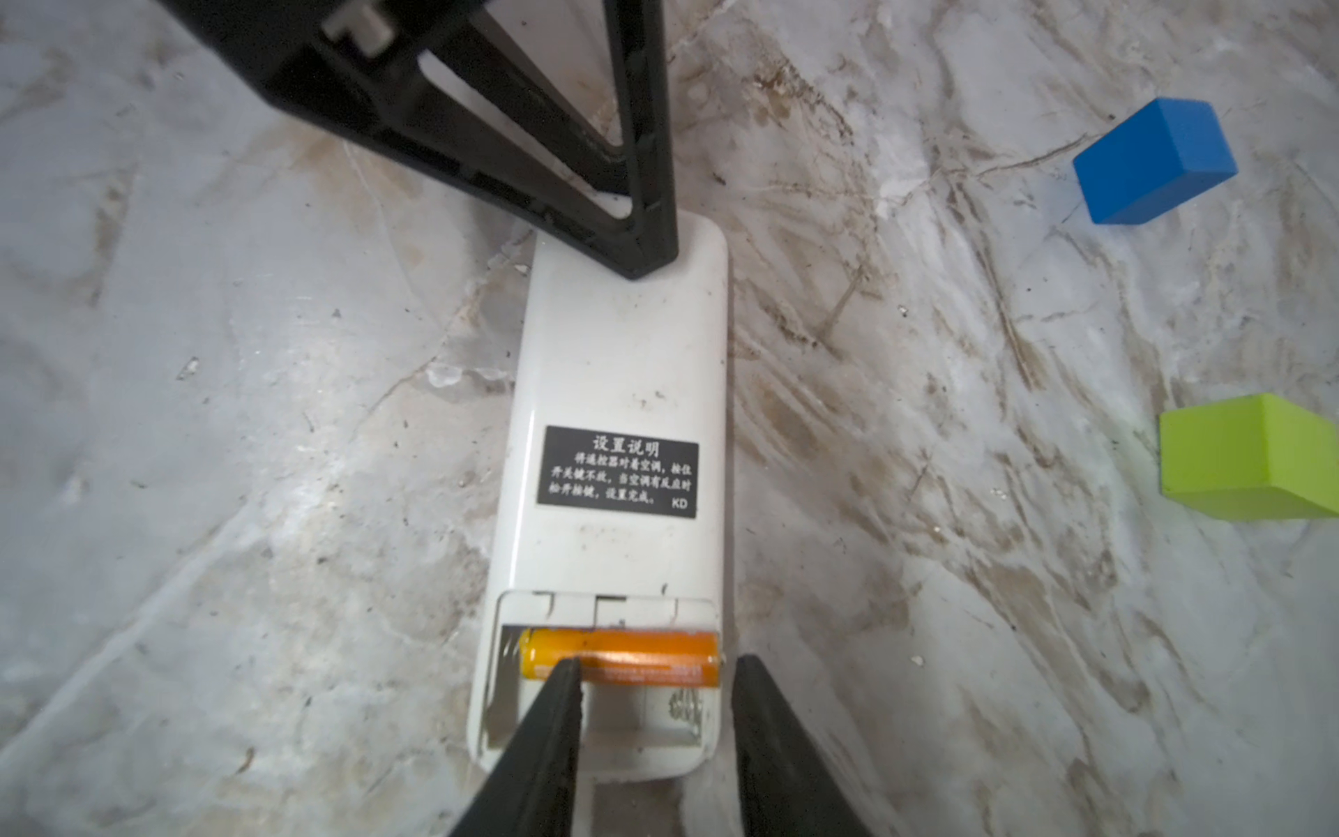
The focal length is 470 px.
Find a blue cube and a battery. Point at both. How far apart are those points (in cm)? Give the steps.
Blue cube: pixel (1164, 155), depth ≈ 17.1 cm
Battery: pixel (630, 658), depth ≈ 9.8 cm
Offset across the image ≈ 23.3 cm
Depth offset = 17.1 - 9.8 = 7.3 cm
Total distance = sqrt(offset across the image^2 + depth offset^2) = sqrt(23.3^2 + 7.3^2) = 24.4 cm
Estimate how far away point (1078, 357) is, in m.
0.18
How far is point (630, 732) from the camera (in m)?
0.10
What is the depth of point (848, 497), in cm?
14.1
